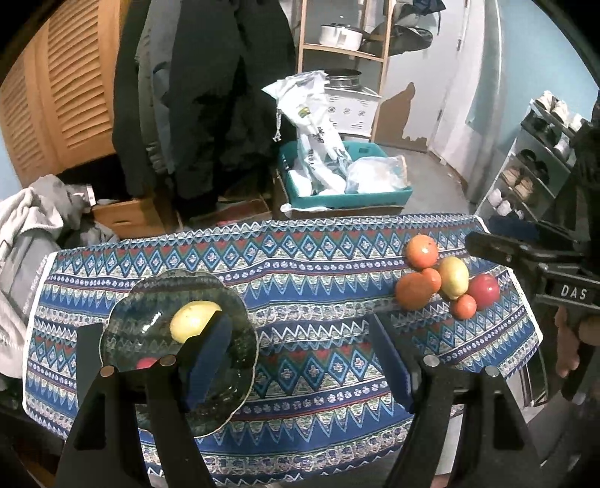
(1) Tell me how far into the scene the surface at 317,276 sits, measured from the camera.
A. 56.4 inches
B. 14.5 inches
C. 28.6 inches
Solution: B
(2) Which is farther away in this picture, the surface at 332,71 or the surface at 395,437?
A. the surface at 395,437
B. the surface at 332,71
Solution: B
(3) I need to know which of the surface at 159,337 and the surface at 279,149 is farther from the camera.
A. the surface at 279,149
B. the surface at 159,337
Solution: A
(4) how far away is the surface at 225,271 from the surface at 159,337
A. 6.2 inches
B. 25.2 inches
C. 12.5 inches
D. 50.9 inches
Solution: A
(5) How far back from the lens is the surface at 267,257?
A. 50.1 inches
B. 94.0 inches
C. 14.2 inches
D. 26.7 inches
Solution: C
